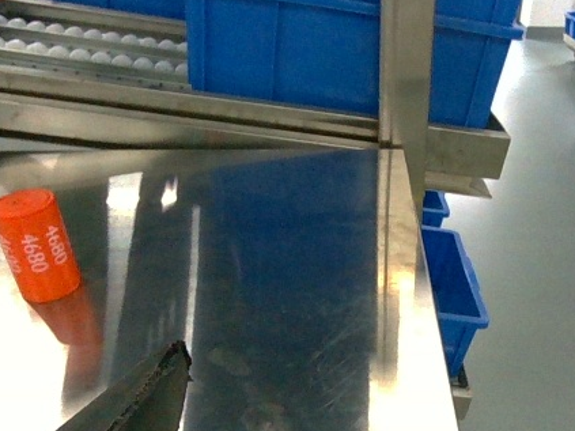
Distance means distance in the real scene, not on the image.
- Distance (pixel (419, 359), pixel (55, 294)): 12 in
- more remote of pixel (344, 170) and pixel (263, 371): Pixel (344, 170)
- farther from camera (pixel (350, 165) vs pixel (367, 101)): Pixel (367, 101)
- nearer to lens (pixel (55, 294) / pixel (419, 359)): Pixel (419, 359)
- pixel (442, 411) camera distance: 13 in
